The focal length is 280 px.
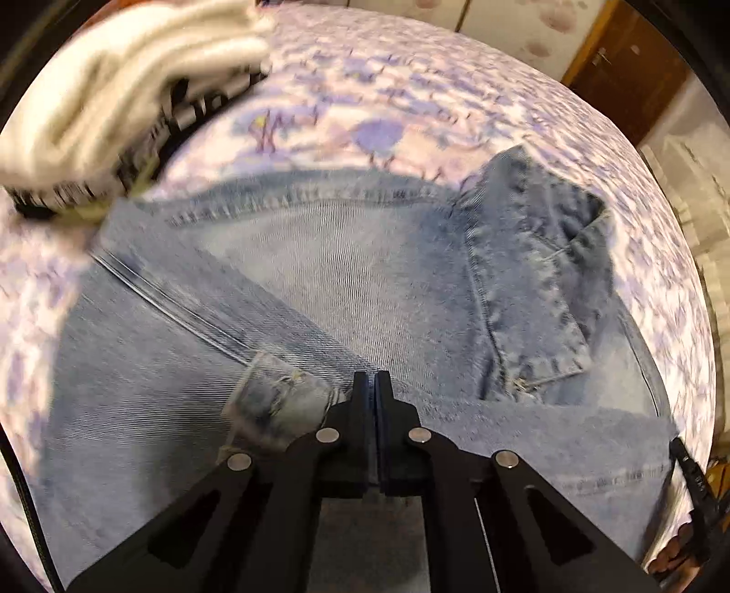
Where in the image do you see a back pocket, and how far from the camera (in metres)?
[534,291], 0.164 metres

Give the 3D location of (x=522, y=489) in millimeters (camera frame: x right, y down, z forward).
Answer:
(40, 45, 52)

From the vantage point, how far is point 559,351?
5.94 inches

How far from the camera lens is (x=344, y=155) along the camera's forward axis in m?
0.197

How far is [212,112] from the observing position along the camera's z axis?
0.683 ft

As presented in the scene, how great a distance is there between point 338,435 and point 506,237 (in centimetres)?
17.1

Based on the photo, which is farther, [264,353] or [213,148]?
[213,148]

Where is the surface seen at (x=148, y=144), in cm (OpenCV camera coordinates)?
(-19.4, -14.7, 16.4)

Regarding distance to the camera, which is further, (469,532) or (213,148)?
(213,148)

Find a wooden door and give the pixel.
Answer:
(630, 68)

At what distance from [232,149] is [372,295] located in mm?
176

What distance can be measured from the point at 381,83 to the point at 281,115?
13.3cm

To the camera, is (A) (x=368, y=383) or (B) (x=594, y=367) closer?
(A) (x=368, y=383)

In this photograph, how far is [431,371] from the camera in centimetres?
13.6

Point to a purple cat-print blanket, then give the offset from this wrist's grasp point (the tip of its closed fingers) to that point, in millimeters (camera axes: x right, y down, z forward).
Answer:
(410,105), offset (50, -253, 111)

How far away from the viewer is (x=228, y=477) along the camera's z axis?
0.187ft

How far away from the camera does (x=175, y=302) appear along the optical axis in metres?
0.118

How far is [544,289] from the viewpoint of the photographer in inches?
6.54

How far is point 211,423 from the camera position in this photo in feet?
0.353

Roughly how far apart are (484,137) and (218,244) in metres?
0.268
